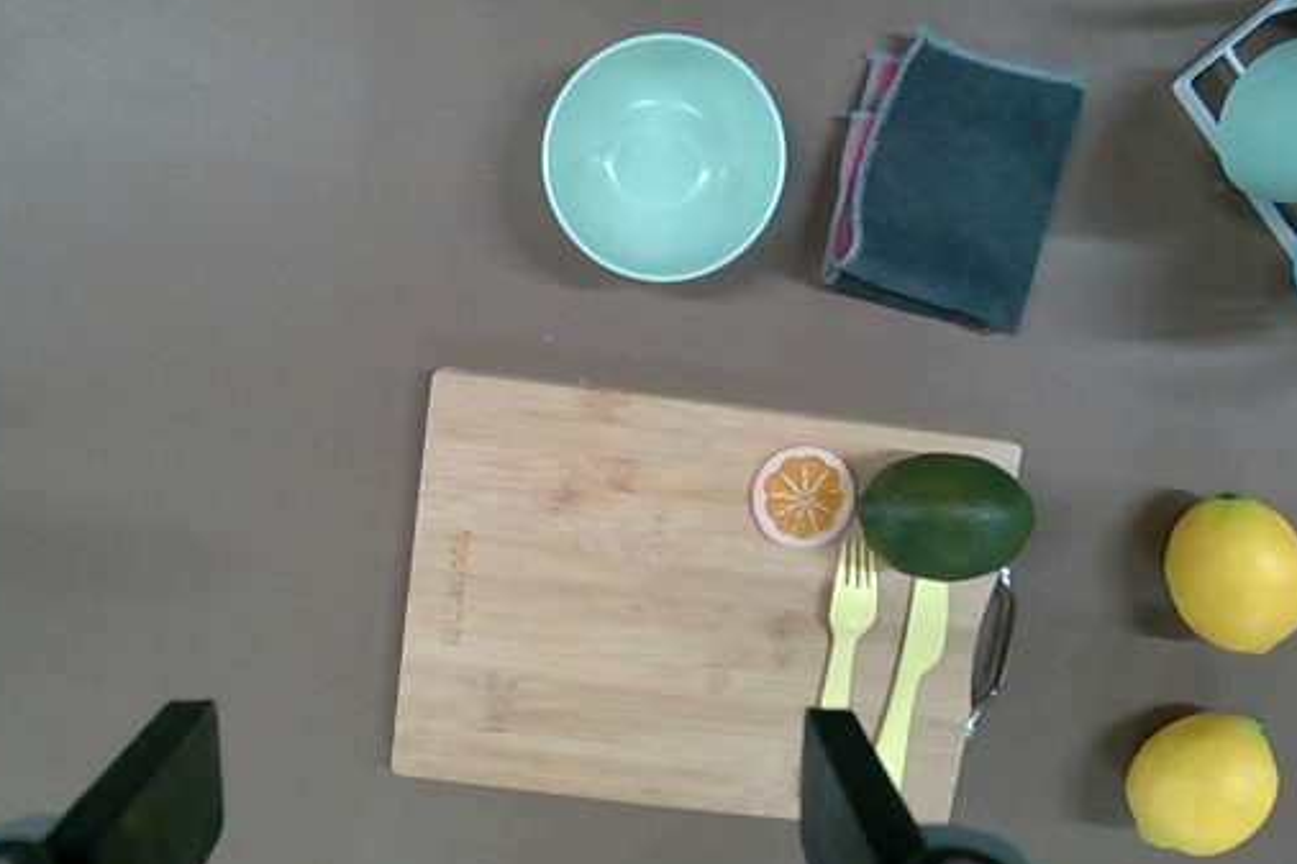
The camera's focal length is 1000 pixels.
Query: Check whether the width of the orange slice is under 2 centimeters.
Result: No.
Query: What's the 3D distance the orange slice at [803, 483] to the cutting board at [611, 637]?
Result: Roughly 13.8 centimeters.
